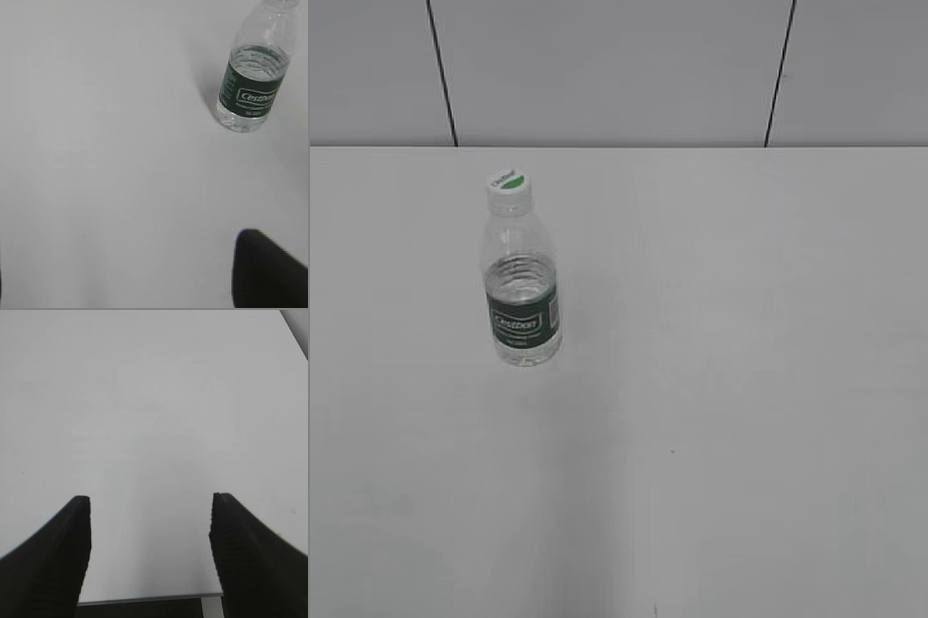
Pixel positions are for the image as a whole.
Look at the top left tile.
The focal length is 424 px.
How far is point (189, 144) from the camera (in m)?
0.483
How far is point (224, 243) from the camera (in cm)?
39.8
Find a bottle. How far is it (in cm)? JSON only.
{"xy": [257, 60], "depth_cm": 42.1}
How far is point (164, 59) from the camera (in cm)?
59.1
